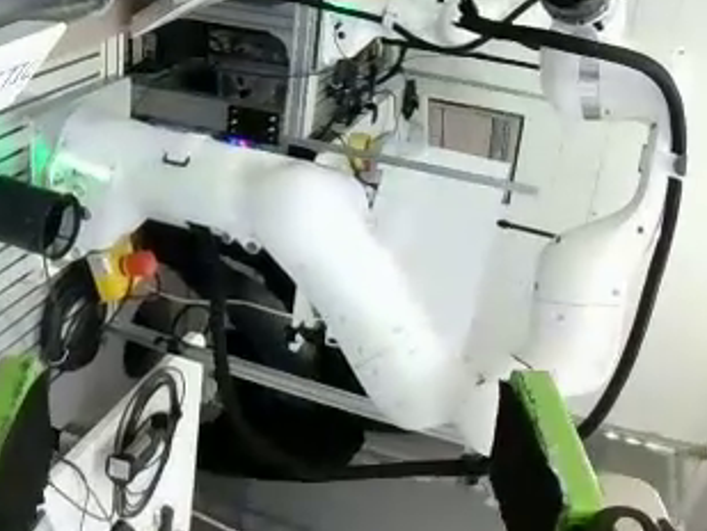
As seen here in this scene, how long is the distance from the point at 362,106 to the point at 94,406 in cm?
155.8

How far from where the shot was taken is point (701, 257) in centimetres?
383.2

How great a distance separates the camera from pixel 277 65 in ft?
7.654

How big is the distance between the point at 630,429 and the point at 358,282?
3.777 meters

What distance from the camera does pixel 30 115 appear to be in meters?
0.962

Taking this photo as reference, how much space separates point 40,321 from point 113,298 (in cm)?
11.8

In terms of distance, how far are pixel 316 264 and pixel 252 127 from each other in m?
1.478

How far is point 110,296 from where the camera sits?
116.9cm

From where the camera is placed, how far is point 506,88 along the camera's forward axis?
3.569 meters

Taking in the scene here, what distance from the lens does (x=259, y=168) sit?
3.293 ft

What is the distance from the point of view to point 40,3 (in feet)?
2.143

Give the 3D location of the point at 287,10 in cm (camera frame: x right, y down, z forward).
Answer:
(-16.8, -67.9, 214.0)

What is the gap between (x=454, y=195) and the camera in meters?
2.641

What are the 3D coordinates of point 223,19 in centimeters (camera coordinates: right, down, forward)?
(-35.9, -69.3, 224.9)

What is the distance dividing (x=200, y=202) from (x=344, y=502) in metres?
2.857

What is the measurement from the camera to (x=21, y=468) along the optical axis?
0.116 meters

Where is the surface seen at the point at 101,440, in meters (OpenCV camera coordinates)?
(-0.354, 0.258, 1.141)

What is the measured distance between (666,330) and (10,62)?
3.960m

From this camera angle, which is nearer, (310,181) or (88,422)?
(310,181)
